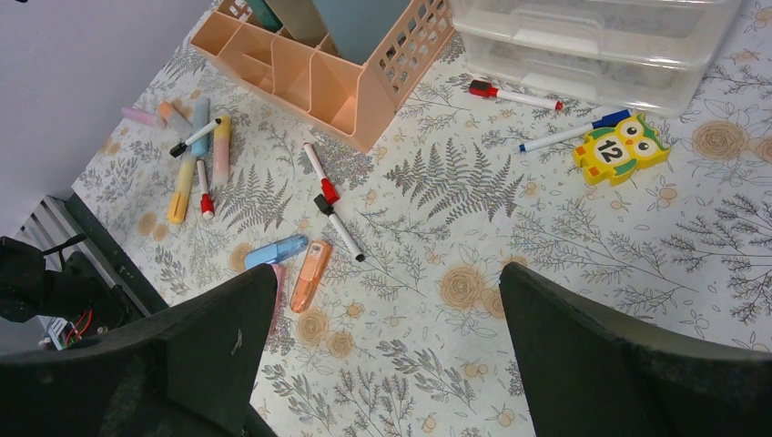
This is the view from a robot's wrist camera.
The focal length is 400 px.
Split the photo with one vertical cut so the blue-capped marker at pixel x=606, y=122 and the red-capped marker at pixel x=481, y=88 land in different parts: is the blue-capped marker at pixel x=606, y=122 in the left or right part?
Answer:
Right.
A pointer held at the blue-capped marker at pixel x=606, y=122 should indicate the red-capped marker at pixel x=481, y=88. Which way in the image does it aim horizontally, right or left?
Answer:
Left.
